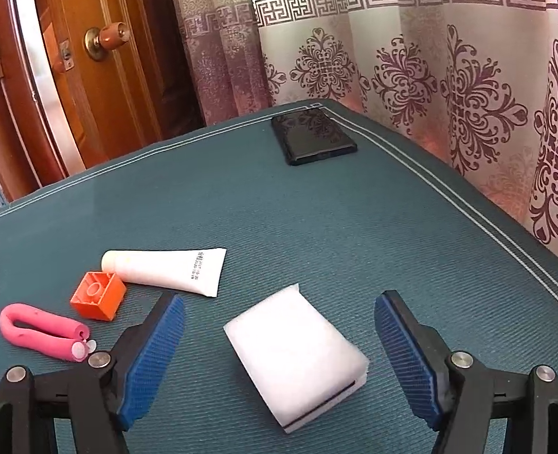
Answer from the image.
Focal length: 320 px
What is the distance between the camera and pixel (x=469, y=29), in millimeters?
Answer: Approx. 184 millimeters.
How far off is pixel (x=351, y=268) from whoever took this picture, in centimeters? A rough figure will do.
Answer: Approx. 20 centimeters.
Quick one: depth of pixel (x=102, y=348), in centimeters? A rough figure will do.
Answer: Approx. 18 centimeters.
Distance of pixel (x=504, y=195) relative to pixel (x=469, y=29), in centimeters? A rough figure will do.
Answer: Approx. 15 centimeters.
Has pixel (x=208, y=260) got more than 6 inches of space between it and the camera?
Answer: Yes.
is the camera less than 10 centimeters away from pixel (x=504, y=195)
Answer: No.
